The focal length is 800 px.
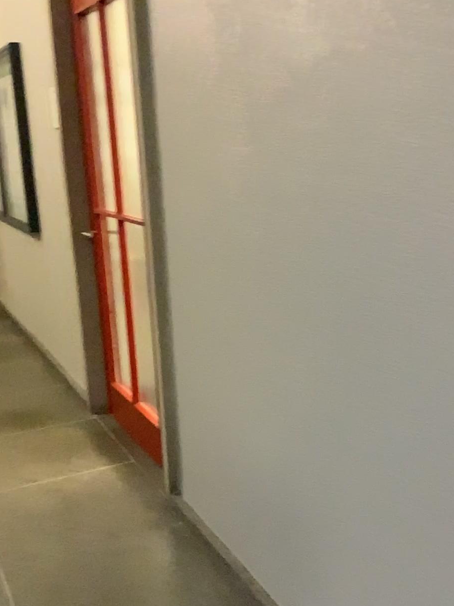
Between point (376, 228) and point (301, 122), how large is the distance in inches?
15.0

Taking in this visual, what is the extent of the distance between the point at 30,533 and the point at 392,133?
7.14 feet

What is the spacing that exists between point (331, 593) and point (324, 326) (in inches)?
28.5

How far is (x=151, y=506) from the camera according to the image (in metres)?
3.22

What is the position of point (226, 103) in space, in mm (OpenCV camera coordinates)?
(0, -561, 2286)

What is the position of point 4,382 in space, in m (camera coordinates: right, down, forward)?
(-1.35, 0.49, 4.92)

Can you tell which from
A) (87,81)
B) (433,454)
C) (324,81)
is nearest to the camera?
(433,454)

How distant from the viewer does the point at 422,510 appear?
163 centimetres

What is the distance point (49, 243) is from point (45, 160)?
19.1 inches

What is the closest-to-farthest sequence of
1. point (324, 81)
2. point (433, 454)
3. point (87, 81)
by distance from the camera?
point (433, 454)
point (324, 81)
point (87, 81)

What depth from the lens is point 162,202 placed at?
2.87m

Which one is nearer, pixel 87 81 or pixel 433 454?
pixel 433 454

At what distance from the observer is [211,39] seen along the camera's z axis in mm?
2334

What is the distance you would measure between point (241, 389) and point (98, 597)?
2.76 ft

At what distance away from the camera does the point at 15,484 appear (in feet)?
11.4

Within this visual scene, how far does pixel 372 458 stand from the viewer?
5.86 feet

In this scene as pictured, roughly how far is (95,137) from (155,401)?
136 centimetres

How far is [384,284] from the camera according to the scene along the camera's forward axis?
1661 mm

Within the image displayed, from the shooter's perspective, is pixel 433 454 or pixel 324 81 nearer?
pixel 433 454

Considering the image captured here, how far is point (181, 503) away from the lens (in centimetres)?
315

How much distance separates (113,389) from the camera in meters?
4.04

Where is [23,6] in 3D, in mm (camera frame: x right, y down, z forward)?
(-1212, -1768, 4921)
